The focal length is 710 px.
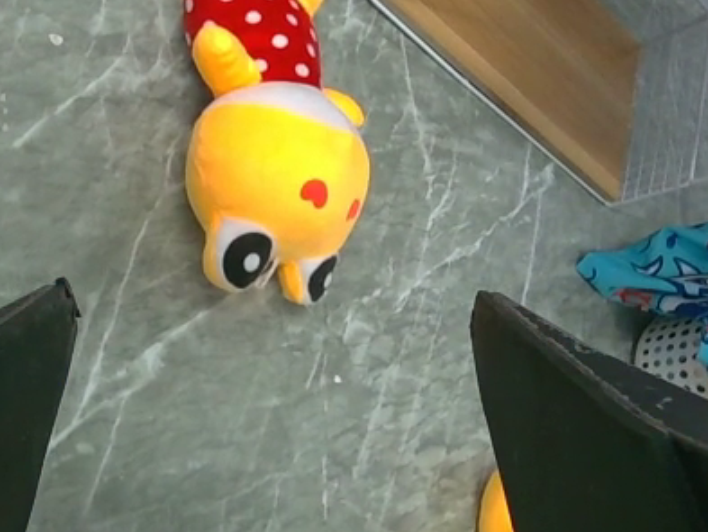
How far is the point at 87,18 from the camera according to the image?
376mm

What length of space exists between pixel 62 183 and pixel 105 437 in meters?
0.132

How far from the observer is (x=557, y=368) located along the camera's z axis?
0.103 m

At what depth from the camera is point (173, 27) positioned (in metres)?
0.409

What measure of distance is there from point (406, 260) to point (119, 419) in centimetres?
22.2

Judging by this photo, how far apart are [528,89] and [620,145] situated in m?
0.126

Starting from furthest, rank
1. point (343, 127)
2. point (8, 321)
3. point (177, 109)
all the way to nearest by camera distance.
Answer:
point (177, 109) > point (343, 127) > point (8, 321)

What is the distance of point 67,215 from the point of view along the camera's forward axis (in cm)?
35.4

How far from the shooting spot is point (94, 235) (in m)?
0.362

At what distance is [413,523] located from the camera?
0.461 meters

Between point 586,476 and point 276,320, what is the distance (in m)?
0.337

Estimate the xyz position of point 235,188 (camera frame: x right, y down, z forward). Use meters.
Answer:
(-0.058, -0.038, 0.337)

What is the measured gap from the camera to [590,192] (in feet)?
2.093

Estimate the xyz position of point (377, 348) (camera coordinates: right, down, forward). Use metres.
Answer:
(0.014, 0.053, 0.465)

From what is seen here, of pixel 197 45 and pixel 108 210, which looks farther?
pixel 108 210

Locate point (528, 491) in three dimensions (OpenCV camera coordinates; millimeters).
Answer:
(28, 36, 117)

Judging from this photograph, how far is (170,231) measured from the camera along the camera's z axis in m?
0.388

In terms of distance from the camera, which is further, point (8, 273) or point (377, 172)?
point (377, 172)

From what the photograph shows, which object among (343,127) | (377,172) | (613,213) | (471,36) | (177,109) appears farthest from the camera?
(613,213)

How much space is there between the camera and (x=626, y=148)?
662mm

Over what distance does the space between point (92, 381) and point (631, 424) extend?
1.040ft

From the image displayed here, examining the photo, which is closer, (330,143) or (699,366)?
(330,143)

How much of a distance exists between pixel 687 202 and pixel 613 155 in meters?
0.144
